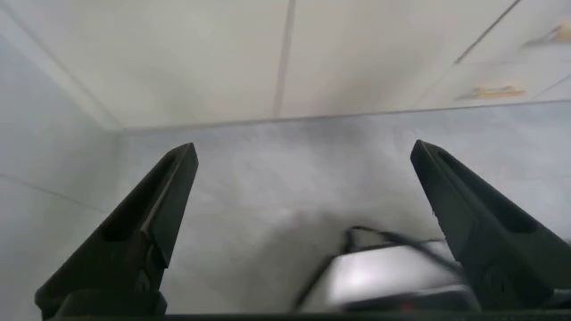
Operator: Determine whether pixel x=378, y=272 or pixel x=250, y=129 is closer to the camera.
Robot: Pixel x=378, y=272.
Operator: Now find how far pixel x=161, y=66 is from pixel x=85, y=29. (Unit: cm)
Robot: 12.9 centimeters.
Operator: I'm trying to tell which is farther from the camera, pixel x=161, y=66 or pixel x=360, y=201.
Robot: Pixel x=360, y=201.
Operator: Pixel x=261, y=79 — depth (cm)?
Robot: 63.8 centimeters.
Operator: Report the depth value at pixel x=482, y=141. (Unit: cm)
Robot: 98.9 centimeters.
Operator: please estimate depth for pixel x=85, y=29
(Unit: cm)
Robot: 45.1 centimeters.
